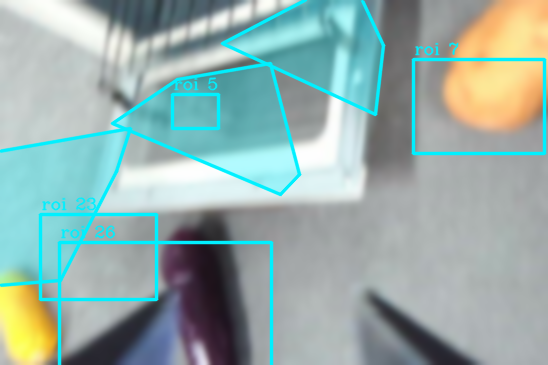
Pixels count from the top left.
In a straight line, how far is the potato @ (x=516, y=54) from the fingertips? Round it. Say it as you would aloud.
twenty-four centimetres
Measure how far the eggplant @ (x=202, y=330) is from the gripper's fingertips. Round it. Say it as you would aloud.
thirty centimetres
